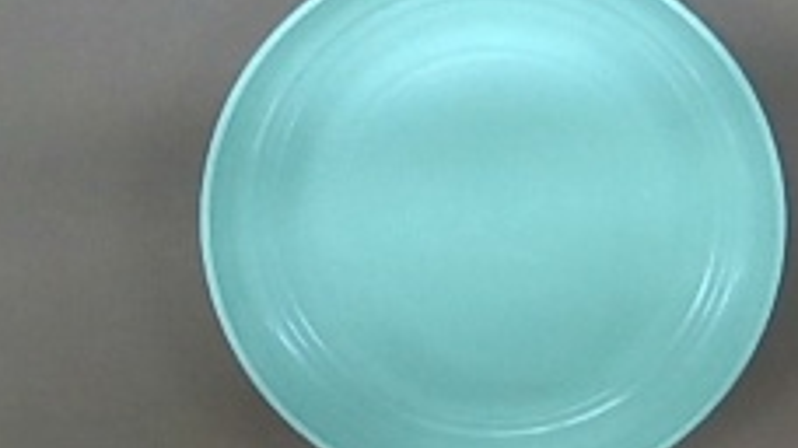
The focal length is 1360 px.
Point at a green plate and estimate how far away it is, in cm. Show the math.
Location: (498, 236)
Edge pixels: (204, 220), (782, 220)
Span in pixels = 782 - 204 = 578 px
Actual span ≈ 19.5 cm
Distance = focal length × actual span / span in pixels = 1360 × 19.5 / 578 = 45.9 cm
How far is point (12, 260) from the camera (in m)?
0.483
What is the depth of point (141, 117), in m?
0.471
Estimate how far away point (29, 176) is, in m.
0.476
